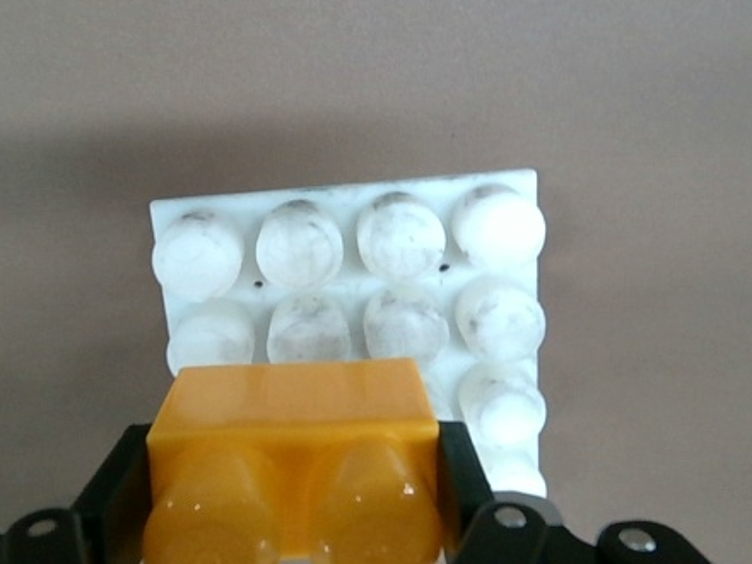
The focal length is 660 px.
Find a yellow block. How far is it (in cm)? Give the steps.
Pixel: (293, 469)
Opposite edges: (293, 365), (300, 558)
Size in pixels = sqrt((300 - 293)^2 + (558 - 365)^2) = 193 px
Real size ≈ 4.3 cm
Distance from the camera = focal length * real size / size in pixels = 660 * 4.3 / 193 = 14.7 cm
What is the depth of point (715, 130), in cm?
21.7
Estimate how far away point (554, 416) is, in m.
0.238
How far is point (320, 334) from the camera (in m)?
0.202
